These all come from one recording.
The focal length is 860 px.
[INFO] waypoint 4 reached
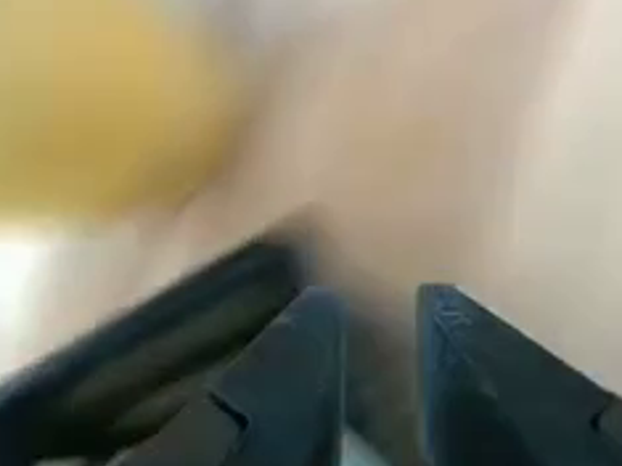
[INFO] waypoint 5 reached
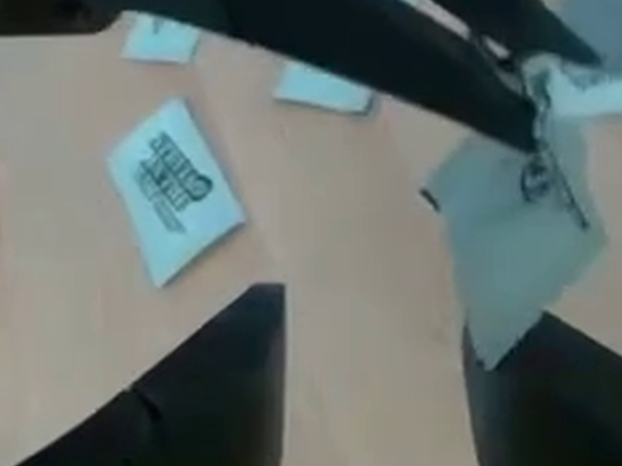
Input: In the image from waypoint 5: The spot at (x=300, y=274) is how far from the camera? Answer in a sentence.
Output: The spot at (x=300, y=274) appears at a camera distance of 238 millimetres.
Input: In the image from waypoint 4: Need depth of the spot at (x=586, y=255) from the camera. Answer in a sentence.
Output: From the lens, the spot at (x=586, y=255) is about 186 millimetres away.
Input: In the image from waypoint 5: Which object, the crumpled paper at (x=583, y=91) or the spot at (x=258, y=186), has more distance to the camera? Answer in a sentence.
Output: Of the crumpled paper at (x=583, y=91) and the spot at (x=258, y=186), the more remote from the camera is the spot at (x=258, y=186).
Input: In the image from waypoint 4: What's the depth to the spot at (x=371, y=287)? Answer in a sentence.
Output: From the lens, the spot at (x=371, y=287) is about 215 millimetres away.
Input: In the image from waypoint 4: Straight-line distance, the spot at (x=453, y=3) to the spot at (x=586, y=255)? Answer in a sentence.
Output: Taking depth into account, the spot at (x=453, y=3) and the spot at (x=586, y=255) are 70 millimetres apart.
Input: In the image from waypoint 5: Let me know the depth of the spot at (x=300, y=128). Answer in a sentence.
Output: The distance between the lens and the spot at (x=300, y=128) is 258 millimetres.
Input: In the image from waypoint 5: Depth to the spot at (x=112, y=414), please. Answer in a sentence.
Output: Measured from the camera, the spot at (x=112, y=414) is 70 millimetres away.
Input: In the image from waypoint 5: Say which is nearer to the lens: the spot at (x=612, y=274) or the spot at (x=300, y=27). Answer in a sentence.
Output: Looking at the spot at (x=612, y=274) and the spot at (x=300, y=27), the camera sits closer to the spot at (x=300, y=27).
